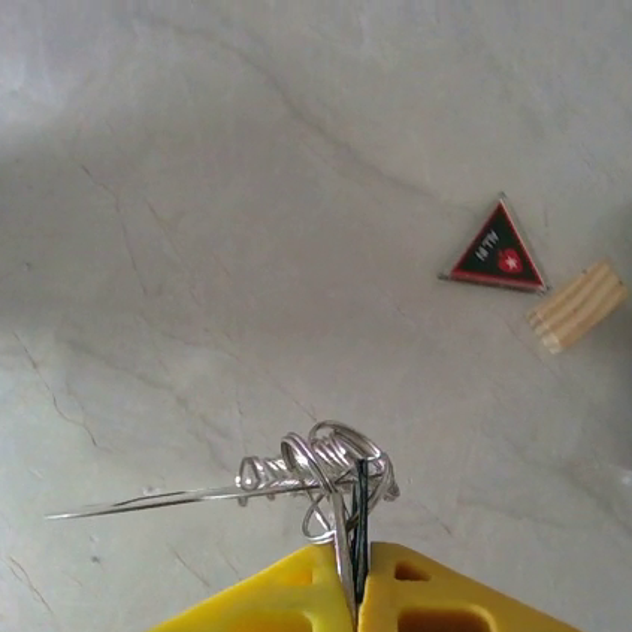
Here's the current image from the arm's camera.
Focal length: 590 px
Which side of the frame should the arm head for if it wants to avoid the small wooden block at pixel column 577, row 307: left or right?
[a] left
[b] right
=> [a]
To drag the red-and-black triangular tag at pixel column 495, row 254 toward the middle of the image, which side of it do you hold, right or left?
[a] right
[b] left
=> [b]
